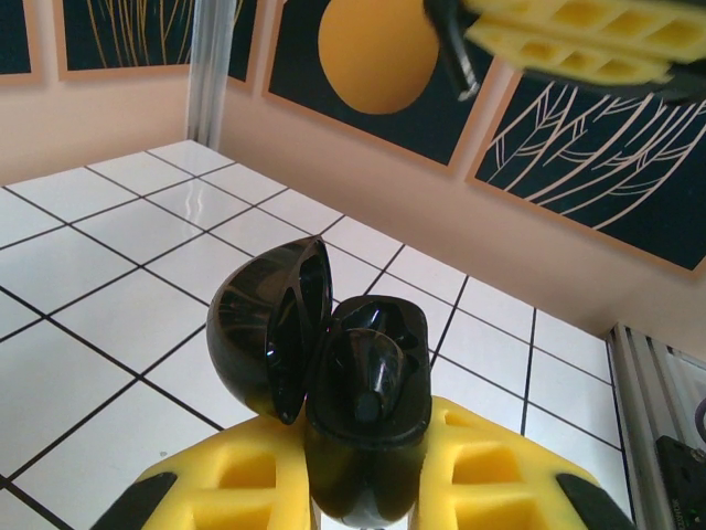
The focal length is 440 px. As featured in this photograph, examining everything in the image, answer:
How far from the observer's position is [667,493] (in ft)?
1.28

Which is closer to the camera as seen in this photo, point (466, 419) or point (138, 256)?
point (466, 419)

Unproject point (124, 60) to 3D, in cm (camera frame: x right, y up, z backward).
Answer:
(-29.8, 27.2, -56.7)

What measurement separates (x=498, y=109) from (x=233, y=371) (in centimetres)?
60.1

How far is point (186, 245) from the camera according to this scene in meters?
0.49

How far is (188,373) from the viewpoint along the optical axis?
0.35 metres

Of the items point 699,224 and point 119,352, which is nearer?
point 119,352

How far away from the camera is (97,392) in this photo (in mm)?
316

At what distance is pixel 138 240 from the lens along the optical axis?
471 millimetres

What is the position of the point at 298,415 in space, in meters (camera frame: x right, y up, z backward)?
(-0.009, -0.025, -0.072)

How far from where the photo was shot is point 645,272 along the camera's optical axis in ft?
1.94

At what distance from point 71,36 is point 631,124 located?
2.194ft

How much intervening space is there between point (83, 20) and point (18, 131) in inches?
5.81

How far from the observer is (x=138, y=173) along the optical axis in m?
0.58

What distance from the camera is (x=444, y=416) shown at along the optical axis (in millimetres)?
78

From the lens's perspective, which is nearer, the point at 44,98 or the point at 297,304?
the point at 297,304

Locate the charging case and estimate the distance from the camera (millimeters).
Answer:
(370, 403), 64 millimeters

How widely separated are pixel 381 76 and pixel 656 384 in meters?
0.54
